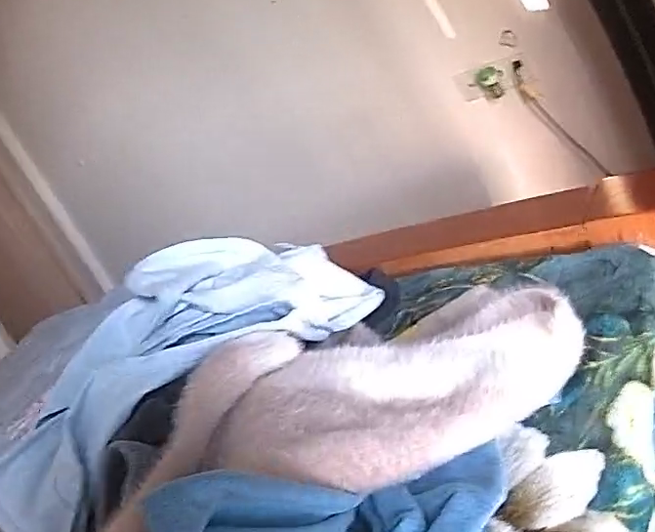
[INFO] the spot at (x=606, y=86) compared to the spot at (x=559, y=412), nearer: The spot at (x=559, y=412)
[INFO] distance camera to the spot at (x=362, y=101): 1.97 meters
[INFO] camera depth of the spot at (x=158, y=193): 2.82 meters
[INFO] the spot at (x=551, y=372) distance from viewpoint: 0.37 meters
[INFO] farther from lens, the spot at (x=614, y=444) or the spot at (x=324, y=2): The spot at (x=324, y=2)
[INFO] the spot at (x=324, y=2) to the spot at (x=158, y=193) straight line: 1.39 meters
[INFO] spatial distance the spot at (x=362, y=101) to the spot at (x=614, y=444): 1.75 meters
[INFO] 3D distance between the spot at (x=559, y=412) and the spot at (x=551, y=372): 0.05 meters
